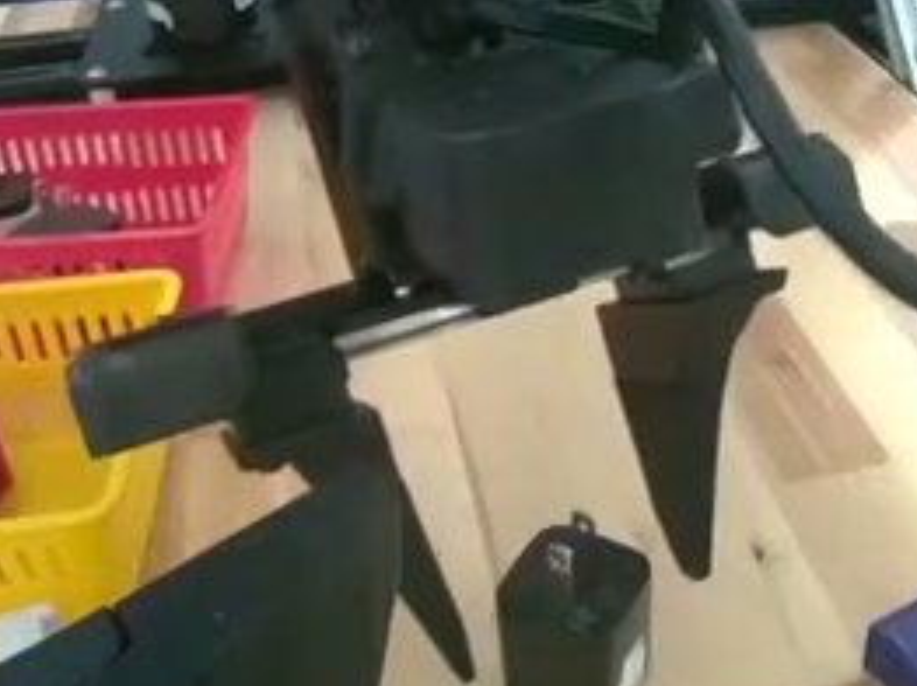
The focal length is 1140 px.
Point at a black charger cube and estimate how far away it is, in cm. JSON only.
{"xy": [579, 582], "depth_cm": 27.7}
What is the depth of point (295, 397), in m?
0.232
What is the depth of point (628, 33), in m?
0.218
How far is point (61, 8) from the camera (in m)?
0.723
